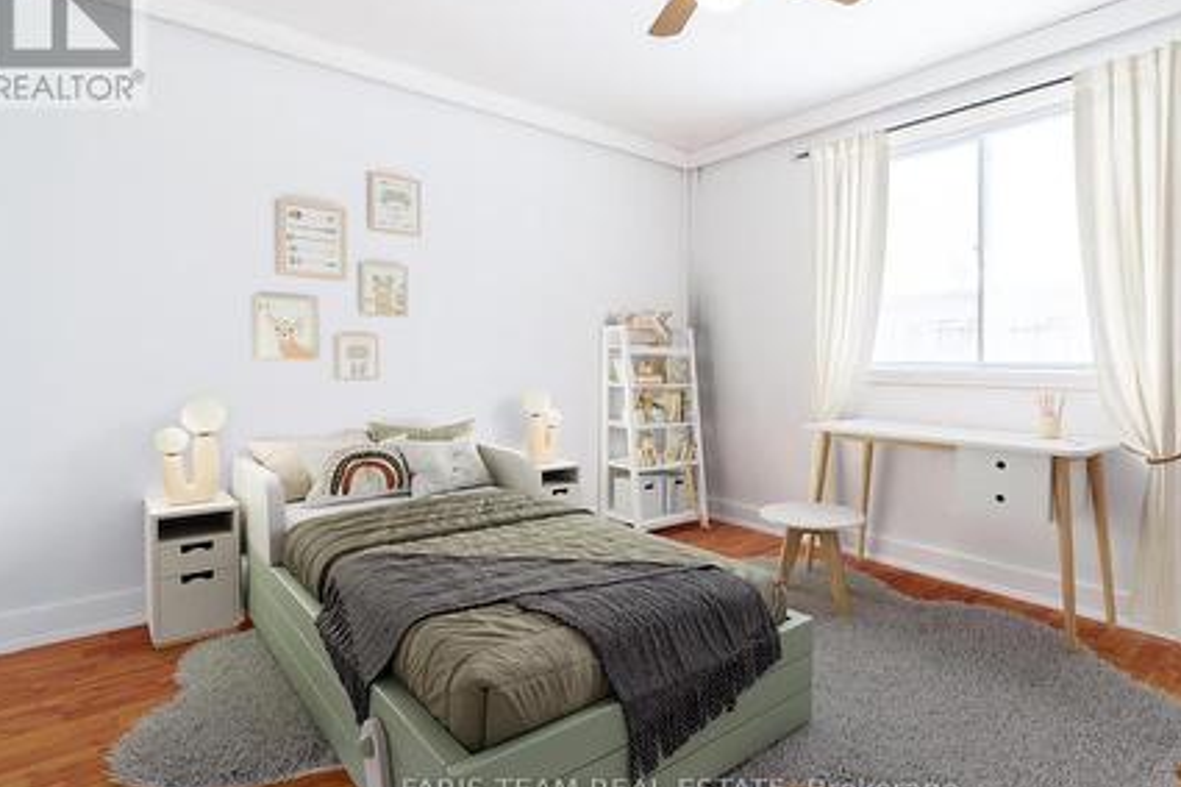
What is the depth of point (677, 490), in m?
4.365
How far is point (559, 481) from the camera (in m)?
3.513
